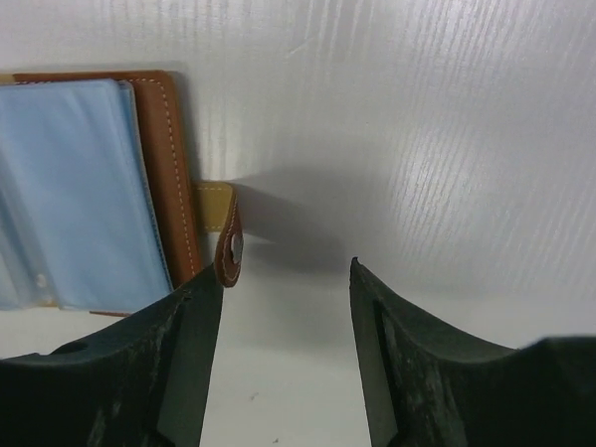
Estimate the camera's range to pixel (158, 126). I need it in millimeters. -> 137 mm
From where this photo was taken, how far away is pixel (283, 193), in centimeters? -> 15.1 cm
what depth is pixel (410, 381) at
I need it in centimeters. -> 7.1 cm
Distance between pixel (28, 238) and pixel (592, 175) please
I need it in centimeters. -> 21.8 cm
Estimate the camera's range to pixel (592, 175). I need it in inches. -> 5.4 in
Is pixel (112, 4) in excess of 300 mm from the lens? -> no
